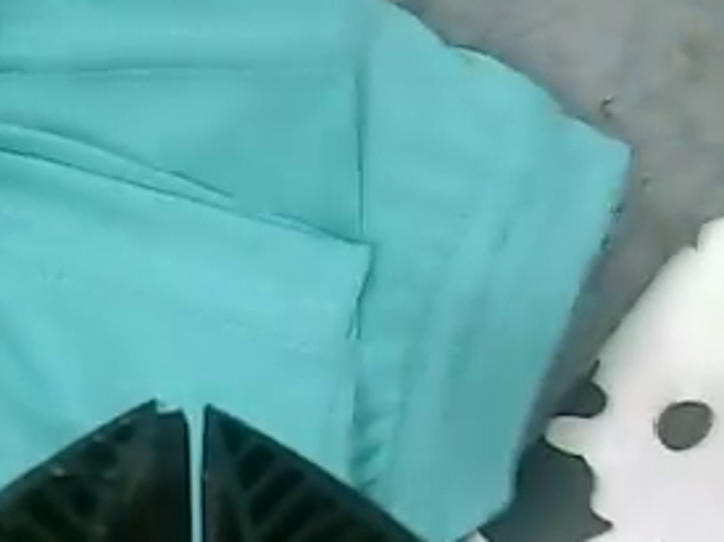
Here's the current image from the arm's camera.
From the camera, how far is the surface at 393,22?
0.18 metres
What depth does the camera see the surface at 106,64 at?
0.17 metres
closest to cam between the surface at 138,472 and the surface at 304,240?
The surface at 138,472
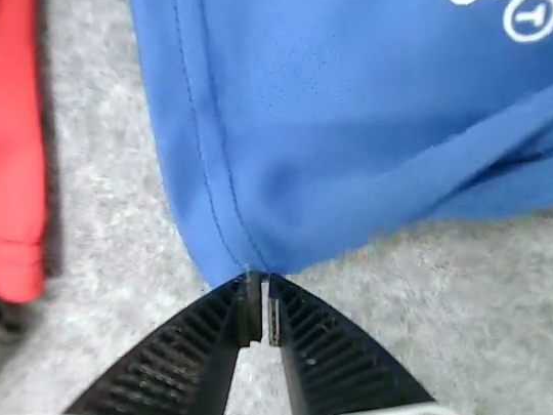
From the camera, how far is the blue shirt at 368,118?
0.13 metres
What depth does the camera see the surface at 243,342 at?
0.11 metres
